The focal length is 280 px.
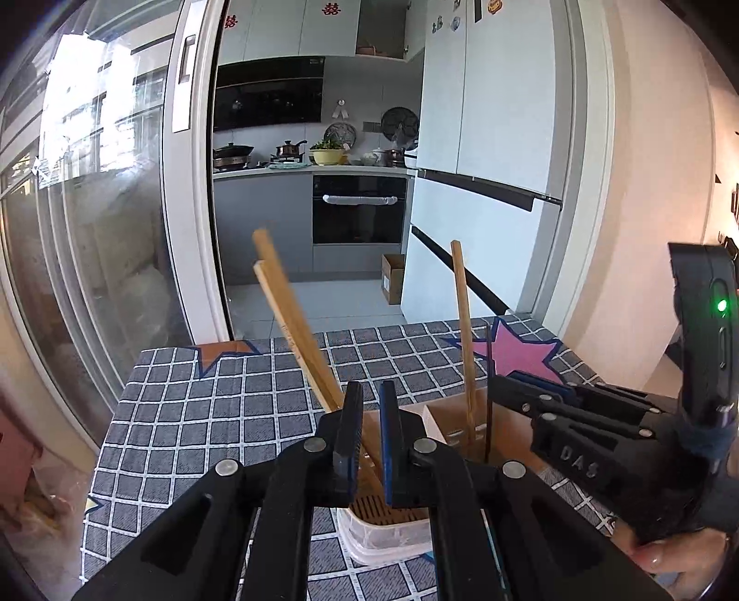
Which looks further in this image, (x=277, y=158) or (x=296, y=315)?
(x=277, y=158)

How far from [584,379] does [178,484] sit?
58.5 cm

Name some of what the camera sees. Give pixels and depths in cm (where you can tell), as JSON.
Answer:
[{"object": "holder", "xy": [434, 416], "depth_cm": 18.0}, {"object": "white fridge", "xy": [485, 162], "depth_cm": 66.0}, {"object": "glass sliding door", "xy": [115, 208]}]

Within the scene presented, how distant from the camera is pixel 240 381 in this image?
0.350 metres

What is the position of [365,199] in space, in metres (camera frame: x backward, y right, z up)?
(-1.660, -0.044, 0.721)

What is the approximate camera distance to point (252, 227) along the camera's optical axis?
1.619 m

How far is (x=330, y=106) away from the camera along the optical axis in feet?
5.597

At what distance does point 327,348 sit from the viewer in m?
0.427

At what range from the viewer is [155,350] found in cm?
37.5

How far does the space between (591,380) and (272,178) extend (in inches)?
69.33

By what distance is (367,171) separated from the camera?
5.240ft

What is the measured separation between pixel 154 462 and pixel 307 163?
73.03 inches

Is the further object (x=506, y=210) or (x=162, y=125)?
(x=506, y=210)

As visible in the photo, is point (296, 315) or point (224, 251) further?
point (224, 251)

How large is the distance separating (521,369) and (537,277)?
27.2 centimetres

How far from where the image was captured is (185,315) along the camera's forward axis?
15.13 inches

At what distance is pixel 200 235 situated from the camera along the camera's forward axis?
32.7cm

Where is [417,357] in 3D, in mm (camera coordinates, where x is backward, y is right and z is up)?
(-423, 67, -61)
